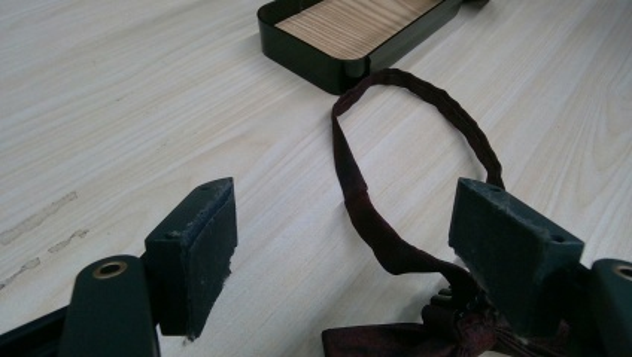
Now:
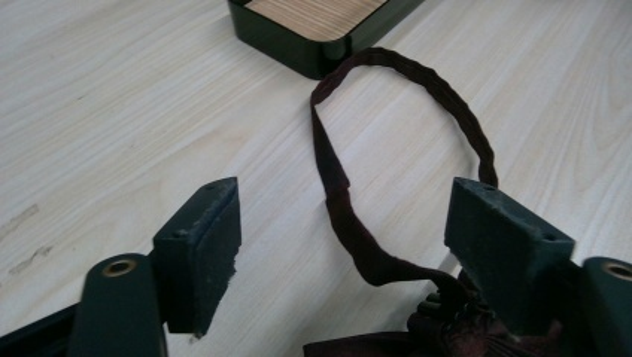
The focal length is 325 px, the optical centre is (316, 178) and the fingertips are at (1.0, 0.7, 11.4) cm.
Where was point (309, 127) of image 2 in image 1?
[329, 136]
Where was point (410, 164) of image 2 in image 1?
[423, 174]
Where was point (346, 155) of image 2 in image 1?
[363, 163]
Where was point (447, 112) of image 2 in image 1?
[457, 129]
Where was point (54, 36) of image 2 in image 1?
[97, 44]
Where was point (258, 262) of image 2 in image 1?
[280, 255]
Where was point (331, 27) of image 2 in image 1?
[351, 49]
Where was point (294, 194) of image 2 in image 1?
[314, 194]
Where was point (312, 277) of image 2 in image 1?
[330, 270]
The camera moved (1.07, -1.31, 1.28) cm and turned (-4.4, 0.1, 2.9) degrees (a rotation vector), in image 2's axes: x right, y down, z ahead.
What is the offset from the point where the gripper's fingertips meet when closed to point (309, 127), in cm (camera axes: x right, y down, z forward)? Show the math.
In image 1: (329, 136)
Lens distortion: small
With the camera's turn undone = (329, 136) rotated by (4.4, -0.1, -2.9) degrees = (326, 110)
Disparity in x = 326 − 309 = 17 px
Pixels from centre = 326 − 316 = 10 px
Depth = (focal length × move right − pixels from centre × move ahead) / disparity = (325 × 1.07 − 10 × 1.28) / 17 = (347.75 − 12.8) / 17 = 334.95 / 17 = 19.7 cm
Right of the camera = (x − centre x) × depth / focal length = (309 − 316) × 19.7 / 325 = -0.4 cm
Down from the camera = (y − centre y) × depth / focal length = (127 − 178) × 19.7 / 325 = -3.1 cm
From the fingertips = (right, down, depth) − fingertips = (-0.4, -3.1, 19.7) − (1.0, 0.7, 11.4) = (-1.4, -3.8, 8.3) cm
Is that point where the fingertips would close? no
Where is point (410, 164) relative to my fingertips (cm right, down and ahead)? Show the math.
In image 1: (423, 174)
Lens distortion: small
With the camera's turn undone = (423, 174) rotated by (4.4, -0.1, -2.9) degrees = (422, 144)
Disparity in y = 144 − 164 = -20 px
Pixels from centre = 144 − 178 = -34 px
Depth = (focal length × move down − pixels from centre × move ahead) / disparity = (325 × (-1.31) − (-34) × 1.28) / (-20) = (-425.75 − (-43.52)) / (-20) = -382.23 / (-20) = 19.1 cm
Right of the camera = (x − centre x) × depth / focal length = (410 − 316) × 19.1 / 325 = 5.5 cm
Down from the camera = (y − centre y) × depth / focal length = (164 − 178) × 19.1 / 325 = -0.8 cm
From the fingertips = (right, down, depth) − fingertips = (5.5, -0.8, 19.1) − (1.0, 0.7, 11.4) = (4.5, -1.5, 7.7) cm
Is that point where the fingertips would close? no
